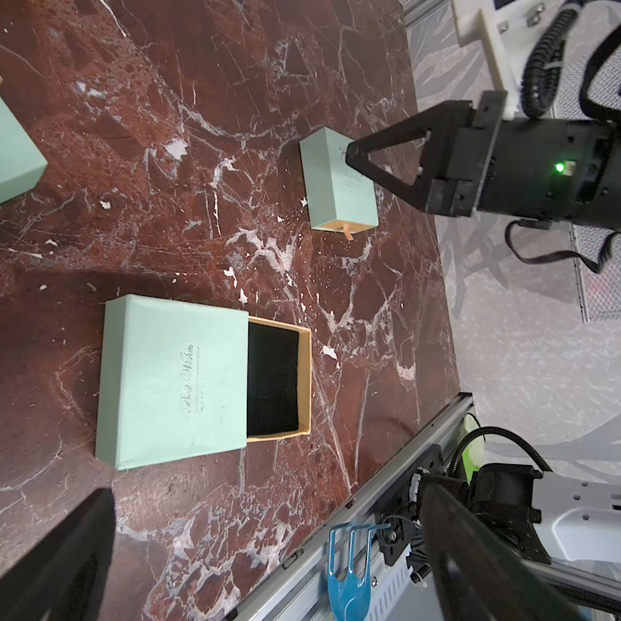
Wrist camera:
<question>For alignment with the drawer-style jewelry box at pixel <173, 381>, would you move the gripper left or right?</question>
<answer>left</answer>
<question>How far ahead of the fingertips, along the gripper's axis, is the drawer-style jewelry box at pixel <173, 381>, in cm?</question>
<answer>10.9</answer>
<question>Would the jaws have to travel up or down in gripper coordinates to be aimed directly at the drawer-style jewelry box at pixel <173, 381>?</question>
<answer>down</answer>
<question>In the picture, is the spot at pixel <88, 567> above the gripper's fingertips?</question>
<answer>no</answer>
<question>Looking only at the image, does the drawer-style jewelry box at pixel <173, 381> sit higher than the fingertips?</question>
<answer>yes</answer>
